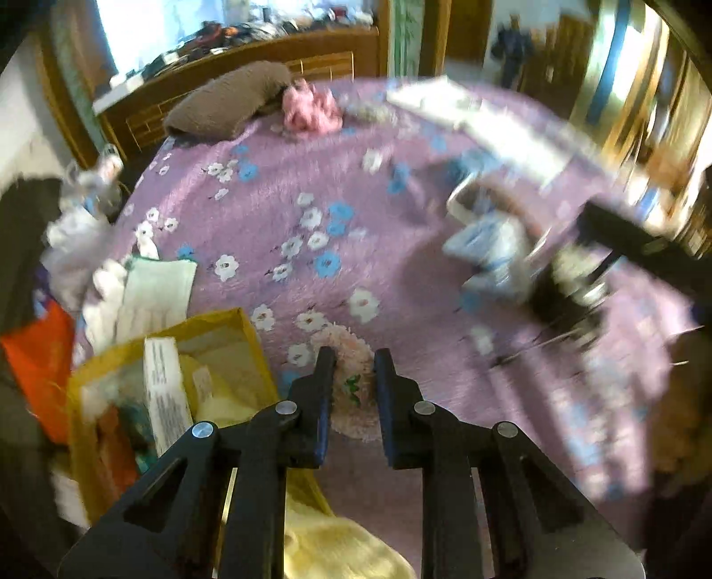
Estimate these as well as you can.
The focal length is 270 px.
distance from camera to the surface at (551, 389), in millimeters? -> 162 mm.
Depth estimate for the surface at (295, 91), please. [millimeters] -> 337 mm.
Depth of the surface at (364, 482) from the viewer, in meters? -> 0.144 m.
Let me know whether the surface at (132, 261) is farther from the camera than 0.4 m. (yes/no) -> No.
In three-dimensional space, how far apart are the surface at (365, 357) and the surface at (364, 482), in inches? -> 3.7 in.
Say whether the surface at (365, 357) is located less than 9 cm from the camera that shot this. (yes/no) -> No.
